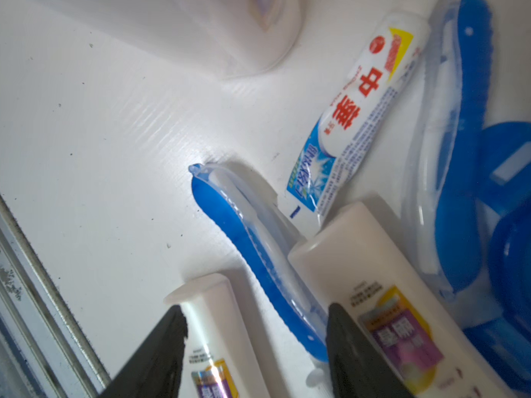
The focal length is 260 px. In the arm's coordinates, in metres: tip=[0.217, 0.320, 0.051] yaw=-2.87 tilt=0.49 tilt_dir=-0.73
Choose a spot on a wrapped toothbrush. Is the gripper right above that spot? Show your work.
Wrapped toothbrush: at (247, 228)
Going straight down, the gripper lands at: (269, 283)
Gap right in the picture ≈ -0.011 m
Gap up in the picture ≈ 0.025 m
Picture right, in the arm's axes = (cos(yaw), sin(yaw)) = (cos(-2.87), sin(-2.87)) = (-0.963, -0.268)
Picture up, in the arm's axes = (-sin(yaw), cos(yaw)) = (0.268, -0.963)
Move = gap right * picture right + gap up * picture up = -0.011 * (-0.963, -0.268) + 0.025 * (0.268, -0.963) = (0.017, -0.021) m
Target = tip + move = (0.217, 0.320) + (0.017, -0.021) = (0.234, 0.299) m
Length of the move = sqrt(0.017^2 + (-0.021)^2) = 0.027 m
Lined up (within 0.02 m)? 0.027 >= 0.02, so no
